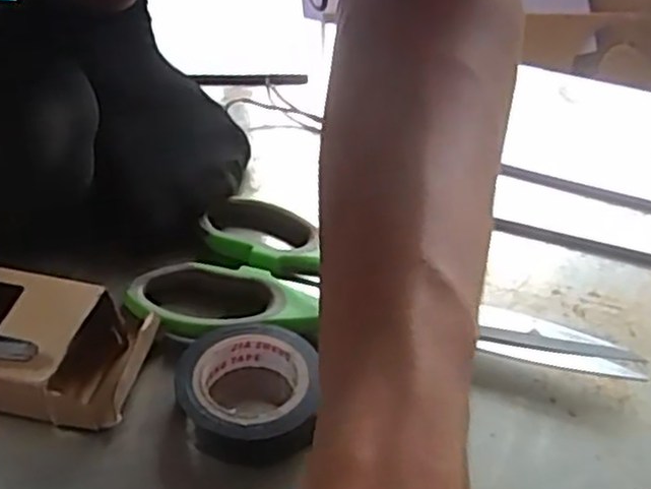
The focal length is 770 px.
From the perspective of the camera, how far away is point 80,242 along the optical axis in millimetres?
378

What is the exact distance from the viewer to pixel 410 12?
0.275 m

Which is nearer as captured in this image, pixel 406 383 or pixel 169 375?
pixel 406 383

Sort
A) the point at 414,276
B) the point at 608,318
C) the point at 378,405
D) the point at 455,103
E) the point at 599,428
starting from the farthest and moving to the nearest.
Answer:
1. the point at 608,318
2. the point at 599,428
3. the point at 455,103
4. the point at 414,276
5. the point at 378,405

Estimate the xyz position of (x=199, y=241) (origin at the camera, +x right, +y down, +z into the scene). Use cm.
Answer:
(-6.5, -0.2, 39.3)

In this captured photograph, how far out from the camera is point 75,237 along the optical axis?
1.243 feet

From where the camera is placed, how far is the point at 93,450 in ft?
1.008

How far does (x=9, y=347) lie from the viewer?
0.989 ft

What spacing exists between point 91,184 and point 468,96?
0.219 m

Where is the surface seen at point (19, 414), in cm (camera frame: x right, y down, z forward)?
(-12.3, 6.9, 30.6)

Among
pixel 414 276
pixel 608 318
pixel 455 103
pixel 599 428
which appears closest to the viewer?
pixel 414 276

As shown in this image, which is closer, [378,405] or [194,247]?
[378,405]

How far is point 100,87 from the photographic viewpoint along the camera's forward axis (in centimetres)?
42.3

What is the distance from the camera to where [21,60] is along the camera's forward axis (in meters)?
0.467

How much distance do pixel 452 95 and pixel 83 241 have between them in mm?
211

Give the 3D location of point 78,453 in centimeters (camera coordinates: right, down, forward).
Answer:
(-9.9, 8.4, 30.6)

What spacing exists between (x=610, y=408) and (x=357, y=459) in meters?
0.209

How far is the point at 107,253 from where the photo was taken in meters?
0.377

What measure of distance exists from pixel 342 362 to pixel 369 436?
1.25 inches

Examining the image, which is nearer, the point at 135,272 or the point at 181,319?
the point at 181,319

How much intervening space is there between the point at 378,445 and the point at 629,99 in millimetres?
477

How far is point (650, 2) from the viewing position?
1.080 meters
